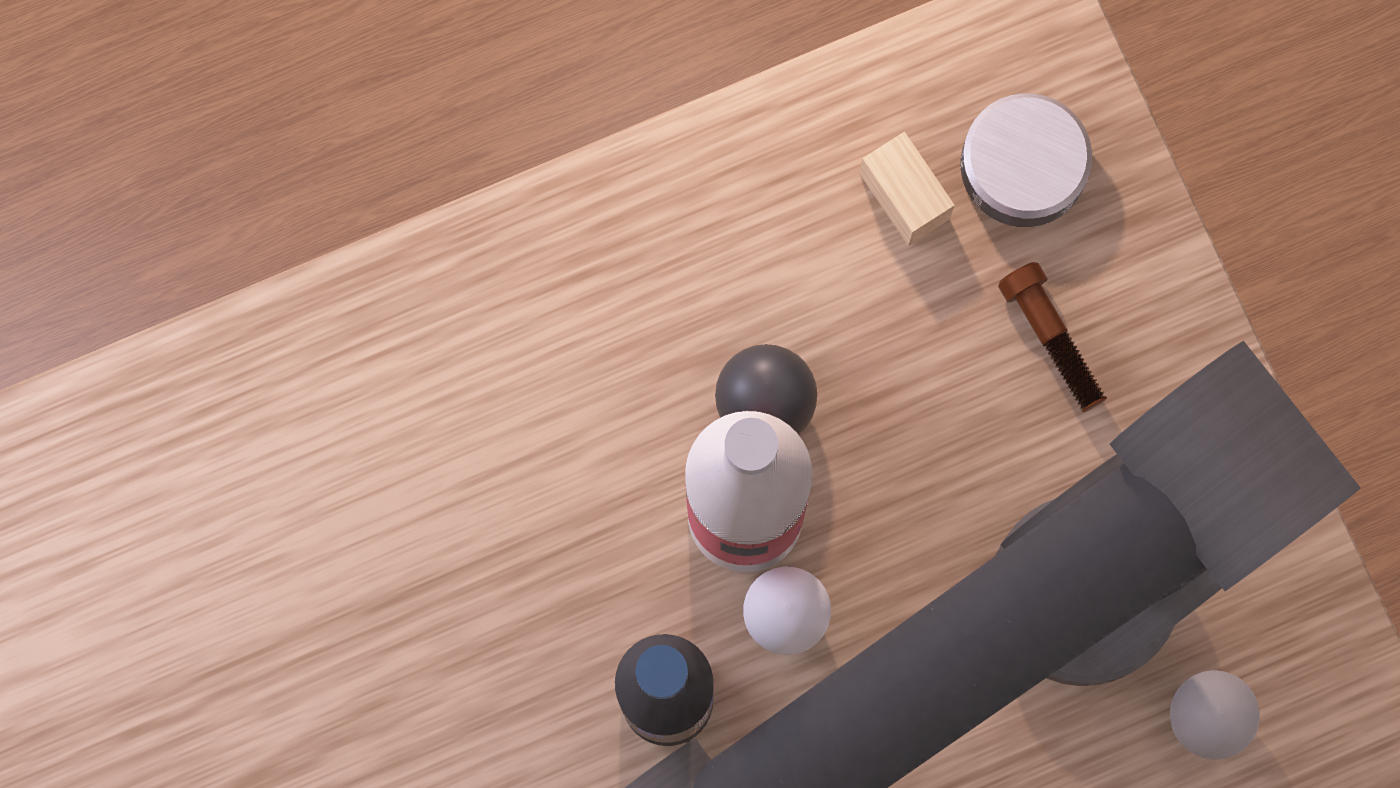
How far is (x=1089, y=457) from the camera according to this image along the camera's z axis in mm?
1999

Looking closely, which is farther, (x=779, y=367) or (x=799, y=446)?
(x=779, y=367)

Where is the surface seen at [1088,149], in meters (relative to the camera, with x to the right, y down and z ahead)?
(0.256, -0.161, 2.001)

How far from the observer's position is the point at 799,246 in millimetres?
2025

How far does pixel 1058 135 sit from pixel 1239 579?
475mm

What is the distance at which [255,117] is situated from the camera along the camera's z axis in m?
2.756

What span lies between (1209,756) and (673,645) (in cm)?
36.7

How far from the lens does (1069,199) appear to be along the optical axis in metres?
1.995

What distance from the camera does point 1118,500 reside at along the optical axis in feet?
5.387

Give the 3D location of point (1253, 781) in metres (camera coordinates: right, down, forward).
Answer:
(0.358, 0.251, 1.963)

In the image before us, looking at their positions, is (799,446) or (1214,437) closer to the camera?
(1214,437)

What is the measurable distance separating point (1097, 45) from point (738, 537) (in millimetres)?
469

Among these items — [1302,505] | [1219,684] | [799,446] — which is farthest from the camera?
[1219,684]

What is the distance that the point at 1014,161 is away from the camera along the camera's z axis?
1998mm

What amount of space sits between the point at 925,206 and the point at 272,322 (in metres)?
0.440

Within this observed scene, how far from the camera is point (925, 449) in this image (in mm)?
2001

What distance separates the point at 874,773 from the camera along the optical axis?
1.719 metres
